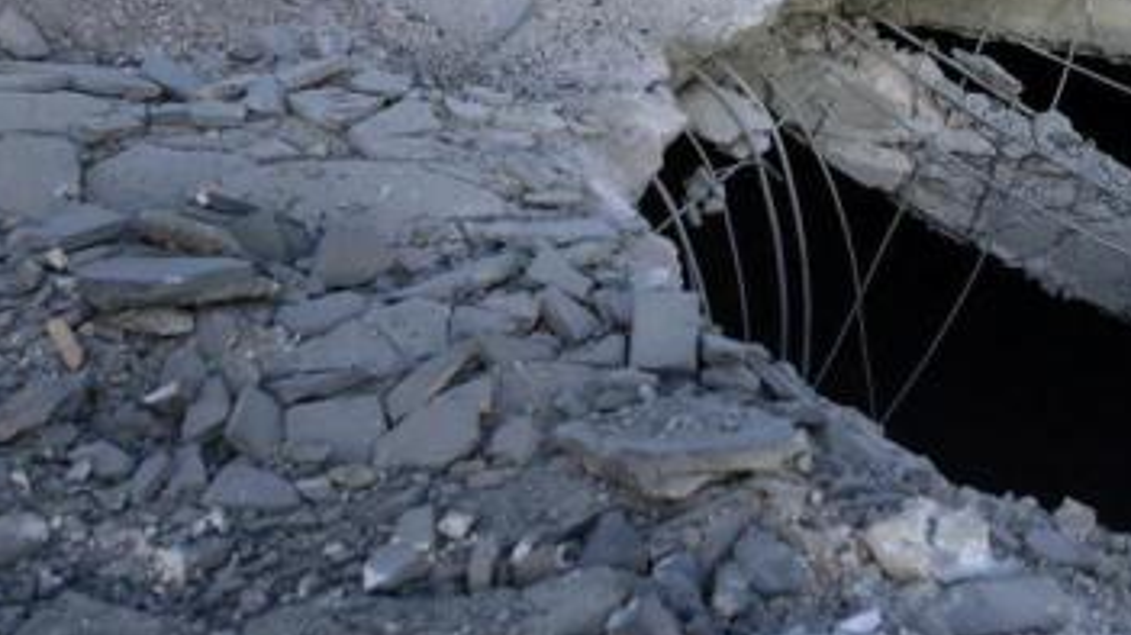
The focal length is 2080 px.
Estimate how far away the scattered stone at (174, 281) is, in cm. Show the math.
Edges: (74, 281), (276, 282)
Actual size ≈ 32.4 cm
Size in the image = √((276 − 74)² + (282 − 281)²) = 202 px
Depth = focal length × actual size / size in the image = 2080 × 32.4 / 202 = 333.6 cm
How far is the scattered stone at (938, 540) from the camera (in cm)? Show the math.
Edges: (861, 537), (993, 543)
Actual size ≈ 18.8 cm
Size in the image = √((993 − 861)² + (543 − 537)²) = 132 px
Depth = focal length × actual size / size in the image = 2080 × 18.8 / 132 = 296.2 cm
